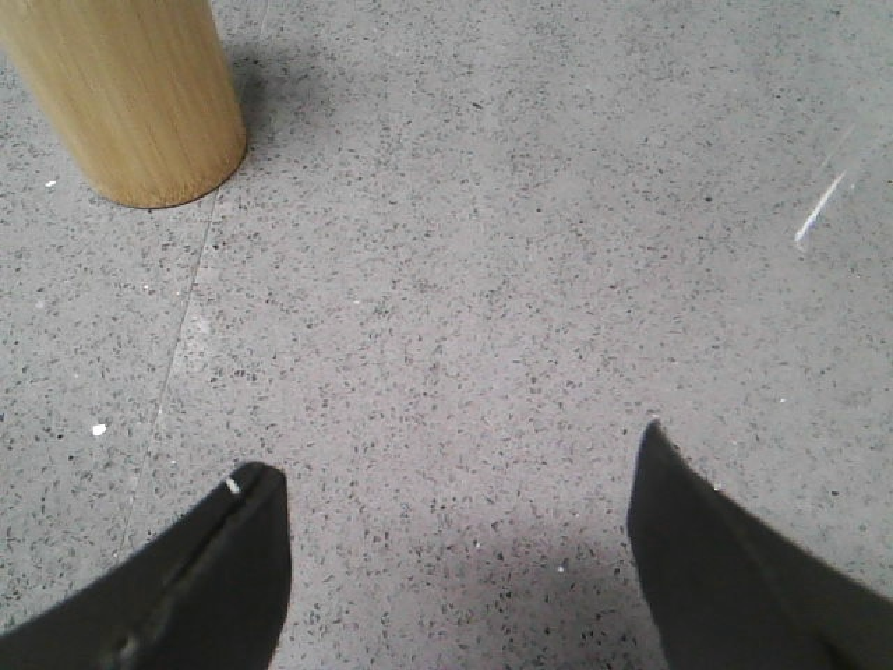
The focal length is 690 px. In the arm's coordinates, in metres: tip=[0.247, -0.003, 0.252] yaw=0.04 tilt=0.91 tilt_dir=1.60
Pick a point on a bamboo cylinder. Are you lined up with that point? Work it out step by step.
Bamboo cylinder: pixel (129, 76)
Spot straight below the gripper: (458, 630)
Error right in the image ≈ -0.120 m
Error up in the image ≈ 0.183 m
Image right, in the arm's axes = (cos(yaw), sin(yaw)) = (cos(0.04), sin(0.04)) = (0.999, 0.040)
Image up, in the arm's axes = (-sin(yaw), cos(yaw)) = (-0.040, 0.999)
Move = error right · image right + error up · image up = -0.120 · (0.999, 0.040) + 0.183 · (-0.040, 0.999) = (-0.127, 0.178) m
Goal = tip + move = (0.247, -0.003) + (-0.127, 0.178) = (0.120, 0.175) m
Distance to move = √((-0.127)² + 0.178²) = 0.219 m
Lined up (within 0.02 m)? 0.219 ≥ 0.02, so no
